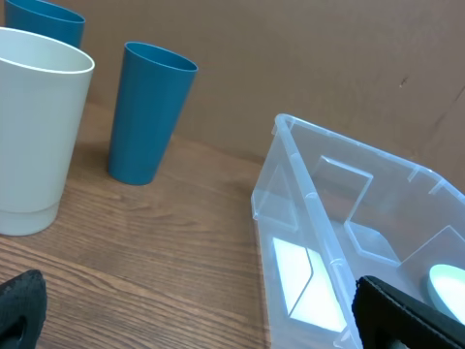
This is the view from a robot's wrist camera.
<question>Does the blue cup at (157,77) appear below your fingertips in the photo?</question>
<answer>No.</answer>
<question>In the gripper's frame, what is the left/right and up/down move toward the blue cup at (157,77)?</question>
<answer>Before approaching the blue cup at (157,77), the arm must first move 4.9 centimetres to the left and 1.8 centimetres up.</answer>
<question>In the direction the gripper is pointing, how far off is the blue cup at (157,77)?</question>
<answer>The remaining forward travel before the fingers are even with the blue cup at (157,77) is 28.1 centimetres.</answer>
